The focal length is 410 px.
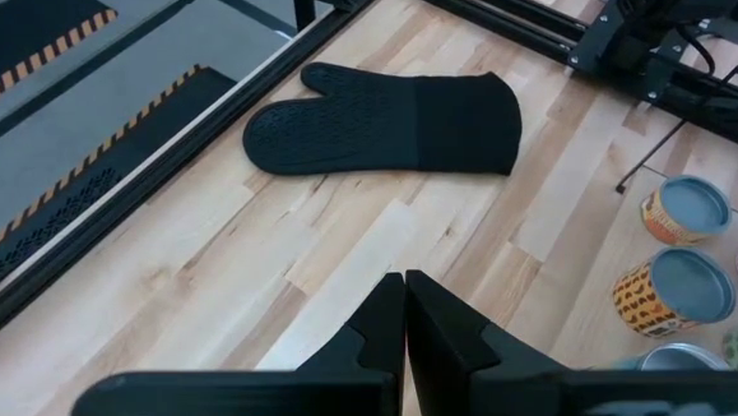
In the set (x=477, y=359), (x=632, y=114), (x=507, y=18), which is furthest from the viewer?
(x=507, y=18)

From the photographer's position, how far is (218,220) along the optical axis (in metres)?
0.466

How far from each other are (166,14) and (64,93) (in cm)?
60.6

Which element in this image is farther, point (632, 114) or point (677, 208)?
point (632, 114)

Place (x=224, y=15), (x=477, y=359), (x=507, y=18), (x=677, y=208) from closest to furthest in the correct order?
(x=477, y=359)
(x=677, y=208)
(x=507, y=18)
(x=224, y=15)

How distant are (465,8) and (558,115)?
226 mm

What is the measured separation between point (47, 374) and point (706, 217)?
2.108 ft

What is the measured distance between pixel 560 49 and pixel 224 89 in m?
1.477

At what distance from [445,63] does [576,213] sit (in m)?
0.275

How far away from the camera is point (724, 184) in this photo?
49.9cm

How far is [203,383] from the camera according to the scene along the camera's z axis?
0.113 ft

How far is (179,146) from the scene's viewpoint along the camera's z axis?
0.497m

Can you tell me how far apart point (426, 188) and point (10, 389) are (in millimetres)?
461

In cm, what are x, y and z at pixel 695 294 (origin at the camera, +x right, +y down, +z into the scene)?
(26.4, 7.0, 33.1)

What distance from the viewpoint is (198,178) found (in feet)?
1.612

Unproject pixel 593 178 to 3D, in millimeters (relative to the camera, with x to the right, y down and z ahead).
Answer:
(271, -36, 500)

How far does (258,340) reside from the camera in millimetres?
402

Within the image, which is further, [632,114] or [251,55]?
[251,55]

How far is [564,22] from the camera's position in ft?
2.011

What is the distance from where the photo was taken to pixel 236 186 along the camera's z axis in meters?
0.487

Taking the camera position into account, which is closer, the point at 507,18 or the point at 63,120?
the point at 507,18

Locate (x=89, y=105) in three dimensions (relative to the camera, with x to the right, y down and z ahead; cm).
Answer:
(-117.0, -43.0, 171.1)

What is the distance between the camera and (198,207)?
472 millimetres
